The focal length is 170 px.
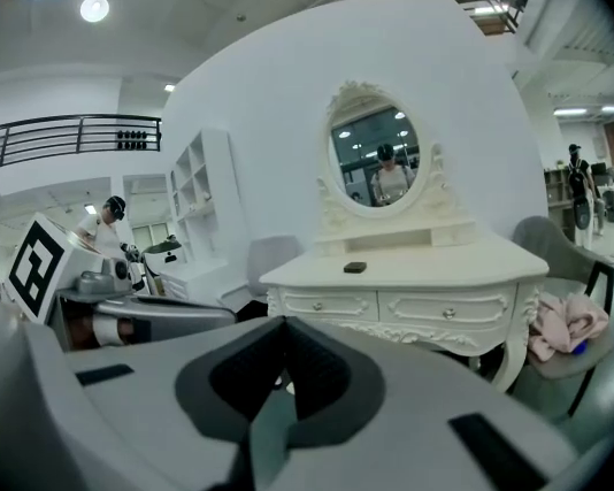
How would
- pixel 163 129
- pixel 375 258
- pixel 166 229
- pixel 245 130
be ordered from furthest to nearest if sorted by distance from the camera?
pixel 166 229 → pixel 163 129 → pixel 245 130 → pixel 375 258

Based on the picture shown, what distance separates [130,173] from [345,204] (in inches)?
141.34

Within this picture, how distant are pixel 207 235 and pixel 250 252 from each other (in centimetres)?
69.5

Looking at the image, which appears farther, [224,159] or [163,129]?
[163,129]

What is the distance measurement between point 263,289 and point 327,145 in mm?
1045

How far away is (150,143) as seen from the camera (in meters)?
2.256

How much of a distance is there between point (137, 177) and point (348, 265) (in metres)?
3.745

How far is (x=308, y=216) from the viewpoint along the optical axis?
105.3 cm

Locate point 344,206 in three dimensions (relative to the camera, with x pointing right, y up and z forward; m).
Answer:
(0.194, 0.199, 0.873)

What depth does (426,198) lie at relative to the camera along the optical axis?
2.227 ft

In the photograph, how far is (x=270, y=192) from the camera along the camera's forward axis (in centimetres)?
116.4

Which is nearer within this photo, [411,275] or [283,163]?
[411,275]

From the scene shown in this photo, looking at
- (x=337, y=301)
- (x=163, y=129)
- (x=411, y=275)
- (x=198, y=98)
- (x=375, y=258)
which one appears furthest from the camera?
(x=163, y=129)

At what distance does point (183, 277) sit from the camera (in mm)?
1090

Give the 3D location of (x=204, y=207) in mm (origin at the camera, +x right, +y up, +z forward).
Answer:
(-847, 305, 1256)

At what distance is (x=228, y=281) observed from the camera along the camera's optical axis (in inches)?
48.34

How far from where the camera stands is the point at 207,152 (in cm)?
111.0

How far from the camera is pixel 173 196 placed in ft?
5.295

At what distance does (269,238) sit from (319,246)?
49.3cm

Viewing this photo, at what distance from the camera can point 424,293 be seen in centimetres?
42.7

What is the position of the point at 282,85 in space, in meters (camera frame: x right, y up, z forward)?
(-0.142, 1.070, 0.880)

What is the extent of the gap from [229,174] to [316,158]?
0.789m

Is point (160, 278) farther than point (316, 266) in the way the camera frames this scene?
Yes
